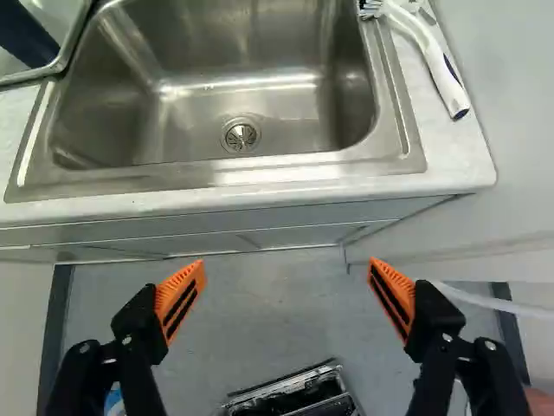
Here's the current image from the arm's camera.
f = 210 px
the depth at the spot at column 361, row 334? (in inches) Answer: 40.2 inches.
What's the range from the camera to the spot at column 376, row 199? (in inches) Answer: 11.9 inches.
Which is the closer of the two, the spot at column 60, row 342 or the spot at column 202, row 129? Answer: The spot at column 202, row 129.
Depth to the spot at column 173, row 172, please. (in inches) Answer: 11.6 inches.
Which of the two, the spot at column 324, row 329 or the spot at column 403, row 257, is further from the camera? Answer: The spot at column 324, row 329.
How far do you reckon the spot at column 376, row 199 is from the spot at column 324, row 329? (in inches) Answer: 37.0 inches.
